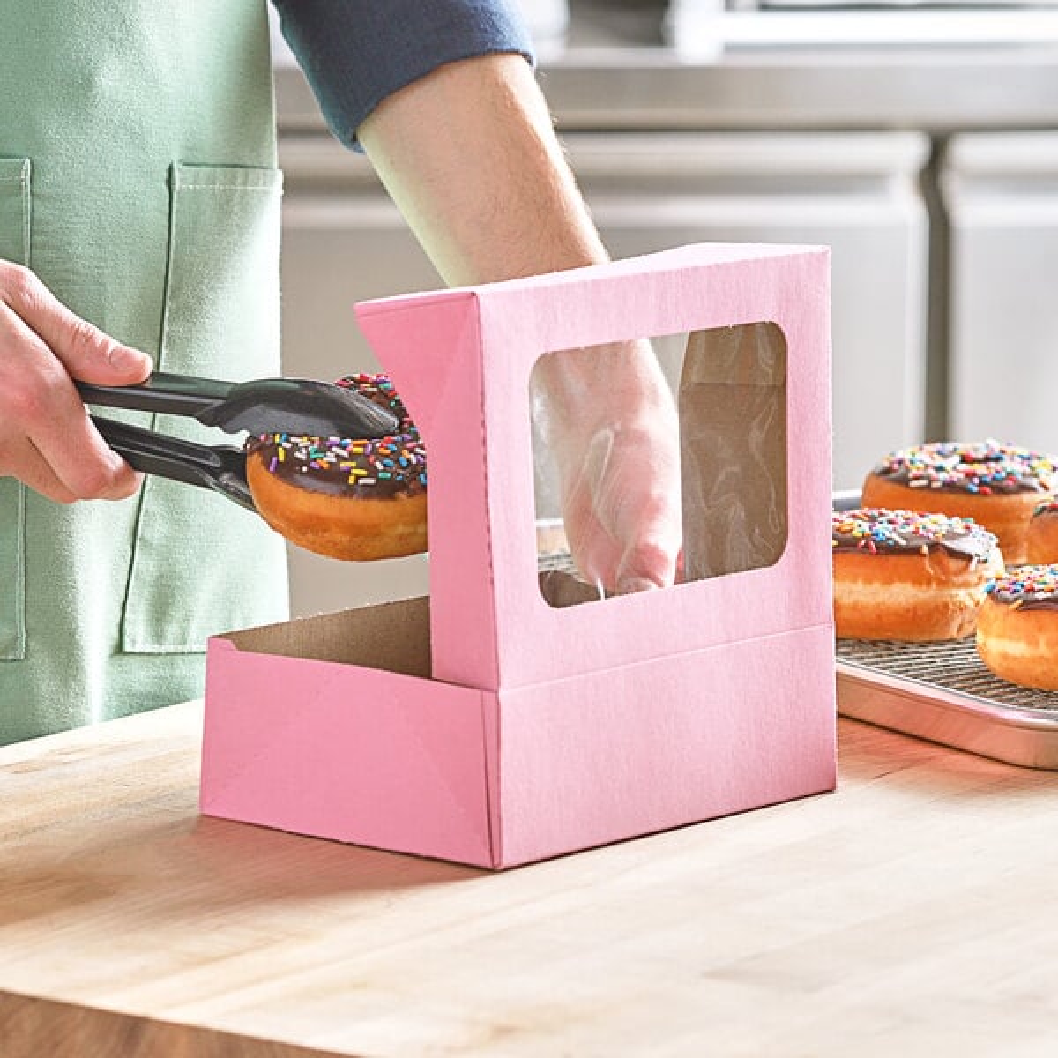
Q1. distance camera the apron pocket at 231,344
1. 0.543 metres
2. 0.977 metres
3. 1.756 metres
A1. 3. 1.756 metres

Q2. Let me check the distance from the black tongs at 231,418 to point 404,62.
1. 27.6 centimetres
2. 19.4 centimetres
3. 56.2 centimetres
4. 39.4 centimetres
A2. 4. 39.4 centimetres

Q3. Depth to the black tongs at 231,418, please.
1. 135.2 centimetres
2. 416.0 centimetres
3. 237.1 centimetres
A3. 1. 135.2 centimetres

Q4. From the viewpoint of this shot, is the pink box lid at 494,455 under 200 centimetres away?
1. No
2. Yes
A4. 2. Yes

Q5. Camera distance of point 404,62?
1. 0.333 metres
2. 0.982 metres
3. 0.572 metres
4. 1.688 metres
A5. 4. 1.688 metres

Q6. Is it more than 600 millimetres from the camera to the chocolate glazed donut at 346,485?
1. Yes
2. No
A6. 1. Yes

